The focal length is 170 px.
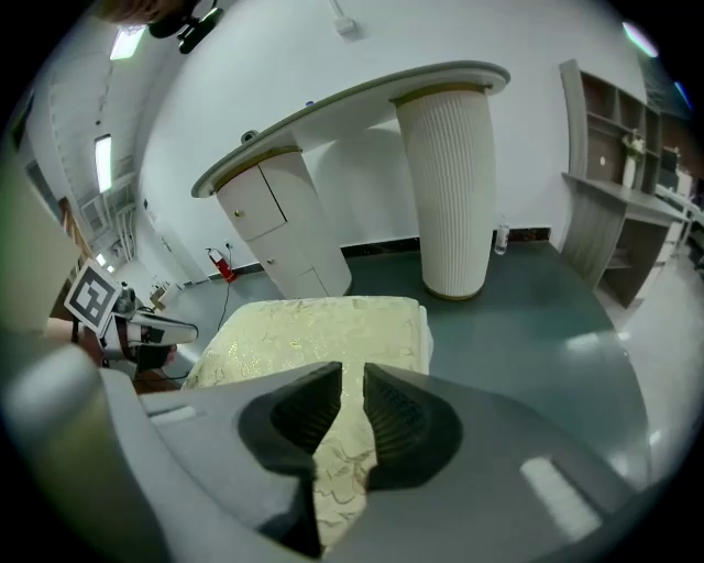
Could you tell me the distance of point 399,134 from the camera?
2.110 ft

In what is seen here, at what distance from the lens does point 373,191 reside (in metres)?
0.876

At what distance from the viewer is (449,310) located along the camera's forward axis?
2.081 feet

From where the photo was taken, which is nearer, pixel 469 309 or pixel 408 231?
pixel 469 309

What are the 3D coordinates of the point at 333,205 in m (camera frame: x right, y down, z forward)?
(-0.119, -0.476, 0.993)

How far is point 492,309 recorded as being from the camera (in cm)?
56.0

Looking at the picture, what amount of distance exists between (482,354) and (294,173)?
0.941 meters

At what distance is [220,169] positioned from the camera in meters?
0.373

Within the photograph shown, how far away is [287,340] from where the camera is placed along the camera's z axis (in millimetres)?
183

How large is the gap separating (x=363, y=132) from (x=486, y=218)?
0.711m

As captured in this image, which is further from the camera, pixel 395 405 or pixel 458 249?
pixel 458 249

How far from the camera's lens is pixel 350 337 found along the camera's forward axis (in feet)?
0.533

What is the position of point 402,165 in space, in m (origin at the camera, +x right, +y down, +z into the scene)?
(0.255, -0.595, 0.741)

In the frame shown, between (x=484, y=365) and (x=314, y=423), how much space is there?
0.619 m

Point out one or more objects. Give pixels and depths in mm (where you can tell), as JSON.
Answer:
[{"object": "stool", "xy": [319, 330], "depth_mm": 181}, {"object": "dressing table", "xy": [352, 103]}]

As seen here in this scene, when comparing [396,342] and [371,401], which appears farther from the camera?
[396,342]

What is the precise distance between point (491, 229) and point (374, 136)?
69.5cm

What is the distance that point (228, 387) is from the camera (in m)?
0.063
